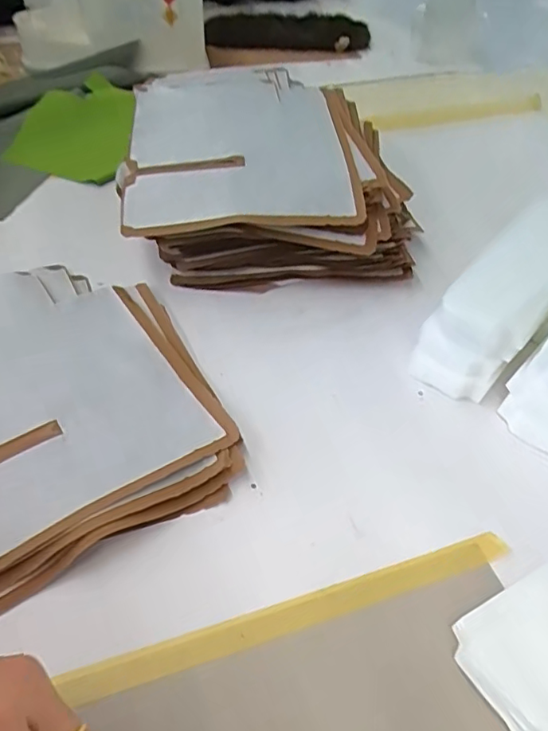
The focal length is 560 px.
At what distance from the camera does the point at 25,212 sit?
1.799 ft

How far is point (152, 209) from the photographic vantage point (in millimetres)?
464

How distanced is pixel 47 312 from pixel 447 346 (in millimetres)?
299

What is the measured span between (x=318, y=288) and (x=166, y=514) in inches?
9.23

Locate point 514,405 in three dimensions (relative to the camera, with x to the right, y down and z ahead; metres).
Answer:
(0.164, 0.027, 0.378)

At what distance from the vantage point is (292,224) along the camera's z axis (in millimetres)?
434

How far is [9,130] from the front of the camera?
63.2 cm

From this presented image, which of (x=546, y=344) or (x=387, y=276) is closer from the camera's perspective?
(x=546, y=344)

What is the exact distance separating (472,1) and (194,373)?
2.452ft

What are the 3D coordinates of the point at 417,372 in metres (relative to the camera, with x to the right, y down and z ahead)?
(0.105, 0.005, 0.407)

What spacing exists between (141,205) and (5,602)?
0.307 m

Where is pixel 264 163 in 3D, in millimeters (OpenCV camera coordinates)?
(-8, -170, 469)

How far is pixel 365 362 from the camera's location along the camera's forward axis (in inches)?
16.92

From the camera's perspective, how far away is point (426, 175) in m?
0.551

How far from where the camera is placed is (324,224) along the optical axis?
0.436 metres

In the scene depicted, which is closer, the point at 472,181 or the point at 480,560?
the point at 480,560

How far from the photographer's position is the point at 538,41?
86.2 cm

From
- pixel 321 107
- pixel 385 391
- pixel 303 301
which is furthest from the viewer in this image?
pixel 321 107

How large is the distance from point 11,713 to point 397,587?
7.90 inches

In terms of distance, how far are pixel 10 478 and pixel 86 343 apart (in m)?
0.114

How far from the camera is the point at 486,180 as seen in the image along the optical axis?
1.959 ft

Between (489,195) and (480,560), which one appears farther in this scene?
(489,195)

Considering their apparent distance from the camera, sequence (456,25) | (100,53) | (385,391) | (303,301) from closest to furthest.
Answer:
(385,391) < (303,301) < (100,53) < (456,25)
